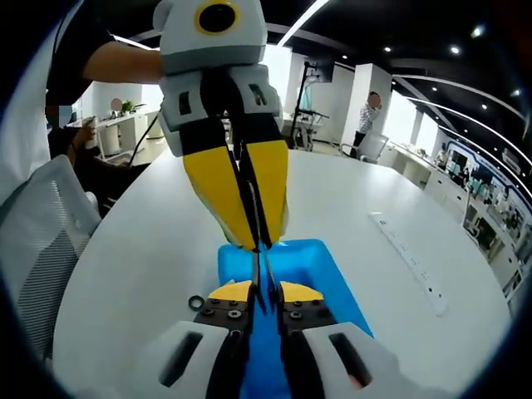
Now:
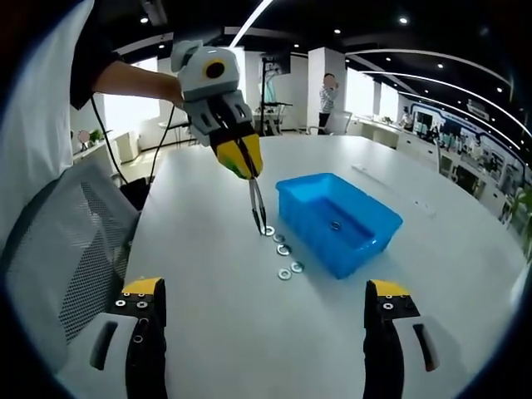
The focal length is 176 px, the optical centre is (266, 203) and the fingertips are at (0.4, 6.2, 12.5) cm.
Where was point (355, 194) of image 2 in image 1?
[335, 279]
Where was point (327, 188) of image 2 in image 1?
[311, 259]
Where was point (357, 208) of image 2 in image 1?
[333, 298]
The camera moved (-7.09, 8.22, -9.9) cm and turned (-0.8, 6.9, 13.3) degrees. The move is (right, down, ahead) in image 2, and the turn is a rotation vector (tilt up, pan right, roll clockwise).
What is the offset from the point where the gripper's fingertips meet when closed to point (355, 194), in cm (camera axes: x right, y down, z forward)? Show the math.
Match in image 1: (335, 279)
Lens distortion: too large to triangulate
Depth by eye ~ 26.5 cm
Right of the camera ~ 14.6 cm
Down from the camera ~ -1.4 cm
Offset = (right, down, depth) - fingertips = (14.6, -1.4, 26.5) - (0.4, 6.2, 12.5) = (14.2, -7.6, 14.0) cm
Between the fingers? no
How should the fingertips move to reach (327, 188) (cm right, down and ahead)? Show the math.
Match in image 1: (311, 259)
Lens distortion: small
Corrected for the turn = (311, 259) rotated by (0.8, -6.9, -13.3) degrees = (300, 246)
Parallax in y = 246 - 188 = 58 px
Pixels from centre = 246 - 203 = 43 px
Depth = (focal length * move down - pixels from centre * move ahead) / parallax = (176 * 8.22 - 43 * (-9.9)) / 58 = (1446.72 - (-425.7)) / 58 = 1872.42 / 58 = 32.3 cm
Right of the camera ~ 11.6 cm
Down from the camera ~ -2.9 cm
Offset = (right, down, depth) - fingertips = (11.6, -2.9, 32.3) - (0.4, 6.2, 12.5) = (11.2, -9.1, 19.8) cm
Between the fingers? no
